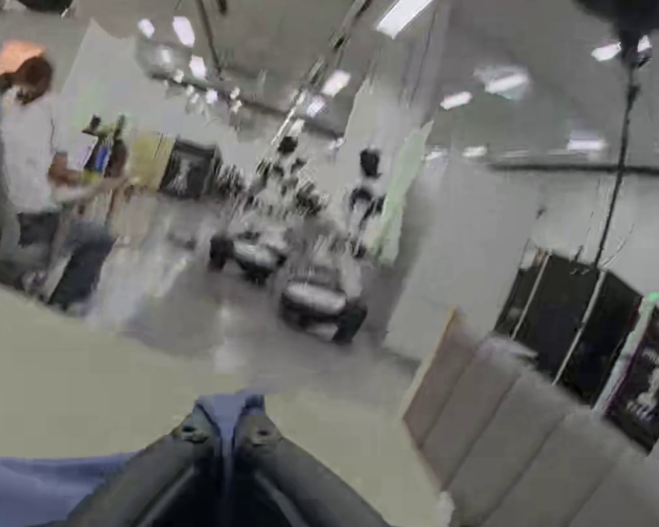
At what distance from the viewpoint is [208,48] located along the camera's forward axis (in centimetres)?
662.6

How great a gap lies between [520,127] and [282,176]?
6166 millimetres

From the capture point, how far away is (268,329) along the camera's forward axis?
2702 millimetres

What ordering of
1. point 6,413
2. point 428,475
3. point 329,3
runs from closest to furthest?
point 6,413
point 428,475
point 329,3

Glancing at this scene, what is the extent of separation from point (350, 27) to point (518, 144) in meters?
4.251

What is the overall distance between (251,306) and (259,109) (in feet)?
18.033

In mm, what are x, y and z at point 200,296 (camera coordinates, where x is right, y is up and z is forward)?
(-1011, -269, 2806)

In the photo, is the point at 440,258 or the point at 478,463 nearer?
the point at 478,463

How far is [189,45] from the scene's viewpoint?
6436mm

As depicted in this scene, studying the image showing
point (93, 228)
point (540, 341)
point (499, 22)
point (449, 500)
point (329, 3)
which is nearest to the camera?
point (449, 500)

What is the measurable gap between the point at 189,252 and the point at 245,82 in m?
4.882

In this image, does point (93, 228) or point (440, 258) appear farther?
point (440, 258)

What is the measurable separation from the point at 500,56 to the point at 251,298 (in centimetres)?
643.3

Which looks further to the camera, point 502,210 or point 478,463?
point 502,210

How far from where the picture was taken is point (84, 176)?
1.493m

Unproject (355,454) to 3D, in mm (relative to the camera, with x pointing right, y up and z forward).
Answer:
(82, -459, 836)

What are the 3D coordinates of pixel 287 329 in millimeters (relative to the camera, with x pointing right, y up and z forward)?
(-317, -511, 2858)

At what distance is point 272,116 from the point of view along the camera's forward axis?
7261 millimetres

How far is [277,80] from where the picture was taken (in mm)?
7223

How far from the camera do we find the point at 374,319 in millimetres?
3501

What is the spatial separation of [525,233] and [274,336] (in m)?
2.309

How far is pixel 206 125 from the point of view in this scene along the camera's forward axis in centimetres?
694.6

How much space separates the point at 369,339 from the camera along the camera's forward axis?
3.409 meters
